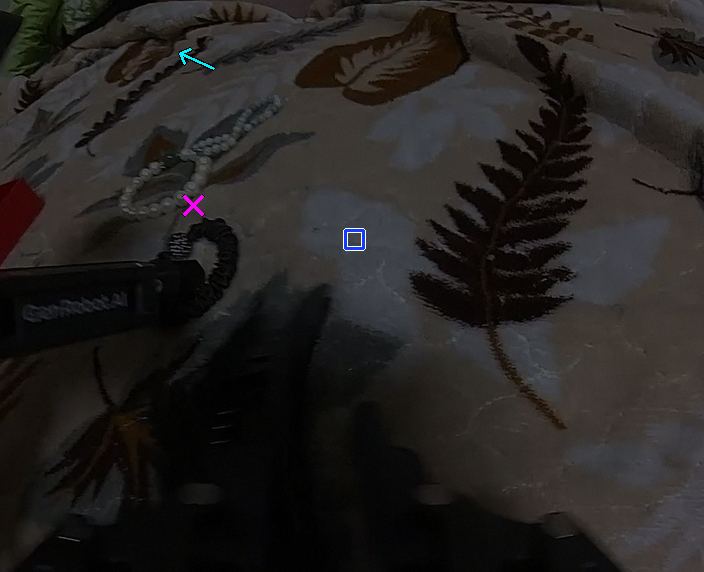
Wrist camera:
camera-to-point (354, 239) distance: 6.1 inches.
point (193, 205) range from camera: 8.7 inches.
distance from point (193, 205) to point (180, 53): 13.9 inches.
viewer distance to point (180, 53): 17.3 inches.
